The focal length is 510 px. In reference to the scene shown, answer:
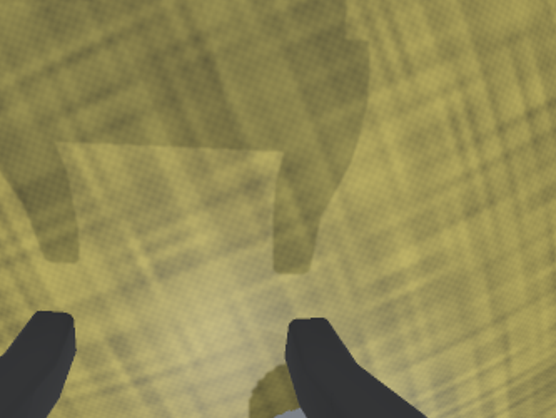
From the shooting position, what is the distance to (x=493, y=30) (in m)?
0.120

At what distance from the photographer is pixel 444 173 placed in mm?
130

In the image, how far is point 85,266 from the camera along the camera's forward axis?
12.3 cm

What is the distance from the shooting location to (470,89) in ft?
0.406

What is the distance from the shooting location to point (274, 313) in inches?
5.32

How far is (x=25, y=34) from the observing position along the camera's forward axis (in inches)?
4.05

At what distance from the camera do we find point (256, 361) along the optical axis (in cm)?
14.0

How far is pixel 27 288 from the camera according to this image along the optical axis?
0.403 feet
